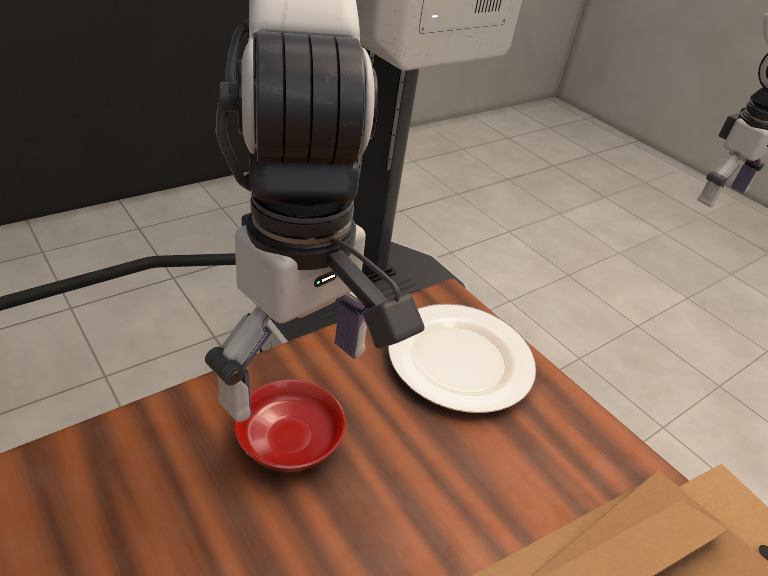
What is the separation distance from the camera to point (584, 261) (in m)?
2.292

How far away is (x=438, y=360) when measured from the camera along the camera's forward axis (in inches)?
29.42

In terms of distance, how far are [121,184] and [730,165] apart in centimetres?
192.0

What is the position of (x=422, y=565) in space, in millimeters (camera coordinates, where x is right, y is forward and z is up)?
(34, 553, -247)

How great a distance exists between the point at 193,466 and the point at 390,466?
7.61 inches

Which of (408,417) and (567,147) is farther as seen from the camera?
(567,147)

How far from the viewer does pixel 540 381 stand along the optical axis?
0.748 metres

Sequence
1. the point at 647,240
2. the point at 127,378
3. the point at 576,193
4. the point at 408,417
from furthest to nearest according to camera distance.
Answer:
the point at 576,193 → the point at 647,240 → the point at 127,378 → the point at 408,417

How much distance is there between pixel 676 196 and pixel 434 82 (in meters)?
1.218

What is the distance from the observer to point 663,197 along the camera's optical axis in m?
2.764

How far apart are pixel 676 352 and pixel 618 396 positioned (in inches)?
12.90

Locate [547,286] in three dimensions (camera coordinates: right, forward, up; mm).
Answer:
(564, 2144, 5)

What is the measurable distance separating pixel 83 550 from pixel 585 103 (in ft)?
11.215

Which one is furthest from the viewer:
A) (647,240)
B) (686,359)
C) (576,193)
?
(576,193)

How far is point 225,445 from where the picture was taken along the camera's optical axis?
2.047ft

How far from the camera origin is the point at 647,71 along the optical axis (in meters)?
3.072

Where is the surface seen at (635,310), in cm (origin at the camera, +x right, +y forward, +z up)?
(85.1, 210.1, -7.6)

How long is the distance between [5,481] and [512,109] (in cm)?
316.3

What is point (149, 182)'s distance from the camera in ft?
7.395

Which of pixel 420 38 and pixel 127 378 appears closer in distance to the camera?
pixel 420 38

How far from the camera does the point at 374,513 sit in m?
0.587

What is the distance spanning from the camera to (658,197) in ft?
9.048
